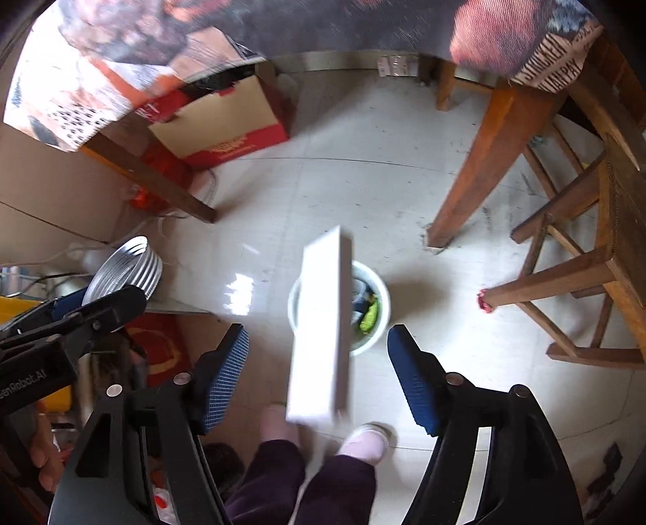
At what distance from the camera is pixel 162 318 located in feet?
2.098

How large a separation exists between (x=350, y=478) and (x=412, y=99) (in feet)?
3.625

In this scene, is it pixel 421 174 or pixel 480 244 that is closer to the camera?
pixel 480 244

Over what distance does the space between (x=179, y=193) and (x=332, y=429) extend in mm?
753

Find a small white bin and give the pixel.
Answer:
(384, 299)

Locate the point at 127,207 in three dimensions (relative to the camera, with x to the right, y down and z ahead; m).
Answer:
(-0.799, -0.252, 0.814)

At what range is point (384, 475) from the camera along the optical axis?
1.596 ft

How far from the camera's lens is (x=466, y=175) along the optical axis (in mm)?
282

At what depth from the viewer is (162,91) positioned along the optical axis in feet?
0.540

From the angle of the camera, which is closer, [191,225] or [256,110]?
[256,110]

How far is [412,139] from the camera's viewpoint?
0.658m

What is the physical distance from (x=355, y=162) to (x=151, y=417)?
0.740 metres

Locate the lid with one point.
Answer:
(125, 267)

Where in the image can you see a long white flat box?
[323, 323]

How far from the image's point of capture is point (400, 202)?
63.1 cm

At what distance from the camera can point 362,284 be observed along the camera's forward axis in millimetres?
555

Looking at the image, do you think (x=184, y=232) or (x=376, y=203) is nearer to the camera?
(x=376, y=203)

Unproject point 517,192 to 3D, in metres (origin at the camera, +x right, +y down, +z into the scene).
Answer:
(0.614, -0.225, 0.546)

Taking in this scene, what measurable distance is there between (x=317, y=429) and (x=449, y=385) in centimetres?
62.6

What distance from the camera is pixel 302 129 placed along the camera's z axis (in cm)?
75.3
